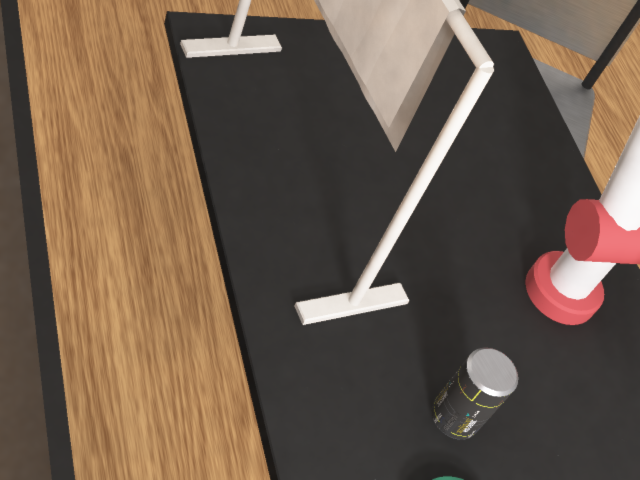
Question: Please tell me the depth of the point at column 316, row 53 as seen from the camera.
Answer: 1.64 meters

Question: Camera-to-can located at column 474, row 393 range?
Answer: 1.19 meters

Question: I want to know how far the point at column 138, row 293 is from the camera.
Answer: 2.36 meters

Question: How far off is the point at column 503, row 399 from whoever took this picture?
Answer: 1.19 meters

